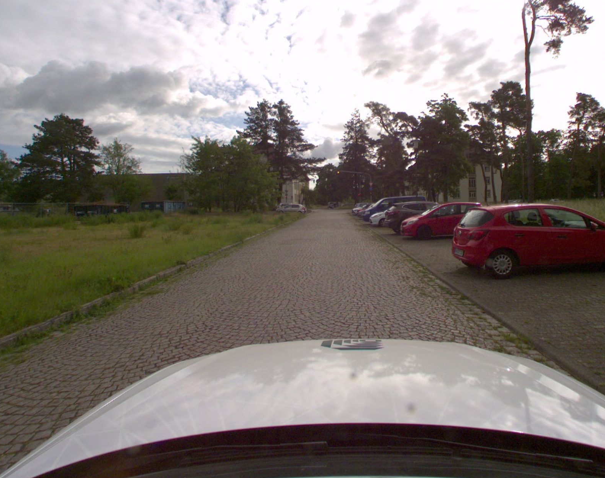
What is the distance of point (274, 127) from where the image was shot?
66.2 meters

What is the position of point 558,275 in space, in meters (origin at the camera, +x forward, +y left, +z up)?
(6.97, -5.16, -0.74)

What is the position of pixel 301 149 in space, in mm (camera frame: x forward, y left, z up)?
(70146, -72, 16935)

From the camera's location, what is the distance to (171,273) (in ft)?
30.9

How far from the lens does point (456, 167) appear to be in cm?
5592

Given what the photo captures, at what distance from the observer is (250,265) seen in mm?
9752

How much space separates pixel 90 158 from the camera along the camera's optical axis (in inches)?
2920

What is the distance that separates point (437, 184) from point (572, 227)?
5699 centimetres

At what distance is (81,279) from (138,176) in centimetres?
7802

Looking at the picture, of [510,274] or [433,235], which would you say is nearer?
[510,274]

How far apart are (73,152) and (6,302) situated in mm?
75766

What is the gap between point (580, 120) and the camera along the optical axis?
6271 cm

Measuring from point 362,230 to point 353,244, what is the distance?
8.04 metres

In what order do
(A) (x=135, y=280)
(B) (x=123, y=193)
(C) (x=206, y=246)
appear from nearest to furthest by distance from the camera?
(A) (x=135, y=280) < (C) (x=206, y=246) < (B) (x=123, y=193)

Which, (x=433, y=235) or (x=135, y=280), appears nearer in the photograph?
(x=135, y=280)

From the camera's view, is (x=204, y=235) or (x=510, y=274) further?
(x=204, y=235)

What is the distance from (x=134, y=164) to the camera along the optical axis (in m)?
76.7

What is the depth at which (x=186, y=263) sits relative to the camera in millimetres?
10301

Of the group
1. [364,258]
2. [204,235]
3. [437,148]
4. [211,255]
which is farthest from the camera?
[437,148]

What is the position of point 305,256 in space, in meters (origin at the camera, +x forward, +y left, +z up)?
(10.70, -0.17, -0.46)

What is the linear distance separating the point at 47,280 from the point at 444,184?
199 ft

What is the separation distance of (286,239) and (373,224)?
1105cm

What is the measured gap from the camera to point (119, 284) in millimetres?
7499
